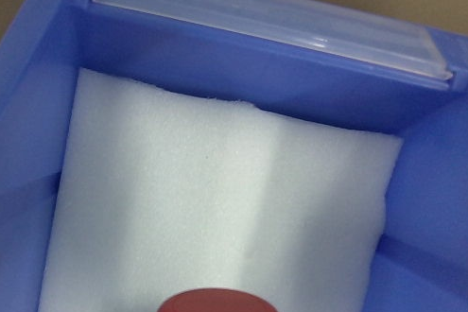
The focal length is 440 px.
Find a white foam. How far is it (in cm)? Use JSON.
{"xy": [188, 192], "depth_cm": 23.1}
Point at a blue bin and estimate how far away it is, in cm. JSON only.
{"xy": [408, 83], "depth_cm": 19.3}
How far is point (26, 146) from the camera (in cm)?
15.8
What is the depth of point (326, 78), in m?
0.198
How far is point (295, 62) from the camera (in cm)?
19.1
